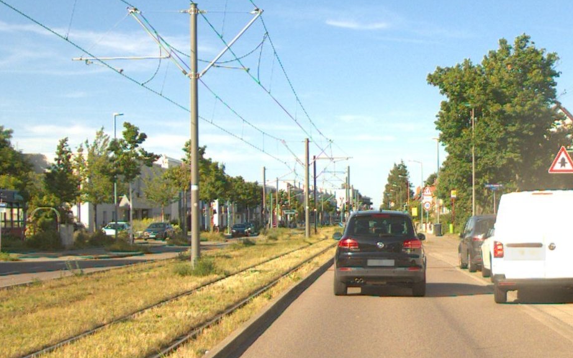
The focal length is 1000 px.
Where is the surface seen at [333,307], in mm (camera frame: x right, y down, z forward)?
(809, 2088, 17076)

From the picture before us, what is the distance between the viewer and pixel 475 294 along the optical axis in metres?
20.0

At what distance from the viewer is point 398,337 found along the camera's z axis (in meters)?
12.7

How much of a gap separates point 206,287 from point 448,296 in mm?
5639

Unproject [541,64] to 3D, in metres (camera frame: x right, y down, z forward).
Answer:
(16.75, -7.20, 64.78)

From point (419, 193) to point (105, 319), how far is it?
54207mm

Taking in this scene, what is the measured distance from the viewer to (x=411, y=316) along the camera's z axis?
1538cm

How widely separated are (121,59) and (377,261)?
12.6m

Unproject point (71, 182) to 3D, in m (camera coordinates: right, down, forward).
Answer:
(-12.89, 0.20, 62.21)

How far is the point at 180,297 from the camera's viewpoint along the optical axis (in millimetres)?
19883

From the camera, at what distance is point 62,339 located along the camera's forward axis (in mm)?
13594

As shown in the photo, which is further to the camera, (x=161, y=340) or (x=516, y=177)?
(x=516, y=177)

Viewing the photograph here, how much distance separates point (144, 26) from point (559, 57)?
41.6m

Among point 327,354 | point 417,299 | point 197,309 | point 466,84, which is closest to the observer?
point 327,354

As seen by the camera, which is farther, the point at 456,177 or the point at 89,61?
the point at 456,177

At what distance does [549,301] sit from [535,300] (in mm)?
326

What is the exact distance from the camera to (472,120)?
67436mm

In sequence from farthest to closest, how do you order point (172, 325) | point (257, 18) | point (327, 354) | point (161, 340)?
point (257, 18), point (172, 325), point (161, 340), point (327, 354)

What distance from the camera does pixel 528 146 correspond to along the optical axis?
63.9 metres

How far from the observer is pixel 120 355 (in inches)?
447

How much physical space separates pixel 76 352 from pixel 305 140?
206 feet

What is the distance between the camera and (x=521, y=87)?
63.8m

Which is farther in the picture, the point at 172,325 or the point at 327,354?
the point at 172,325
